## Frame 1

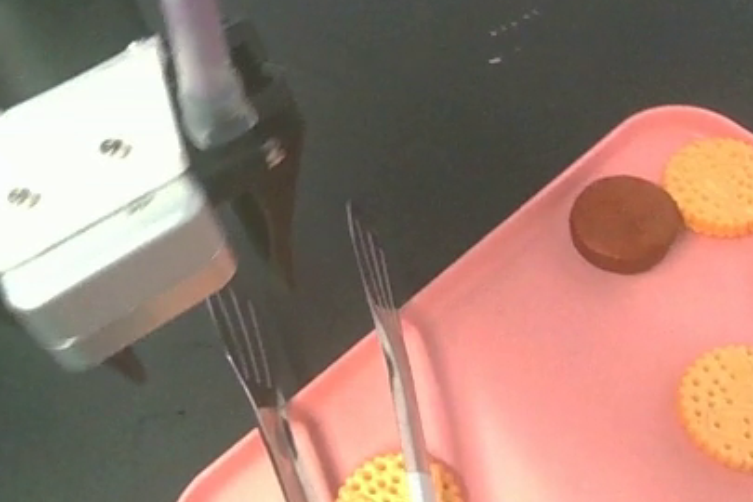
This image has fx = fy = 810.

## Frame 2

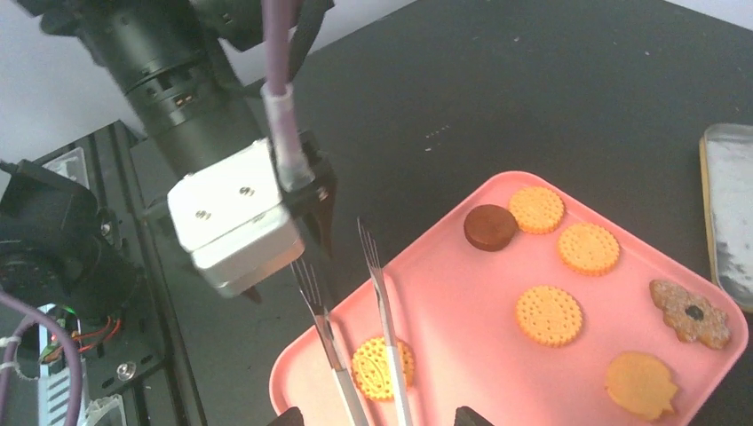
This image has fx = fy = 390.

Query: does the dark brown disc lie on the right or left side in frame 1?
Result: right
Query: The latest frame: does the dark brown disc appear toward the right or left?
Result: right
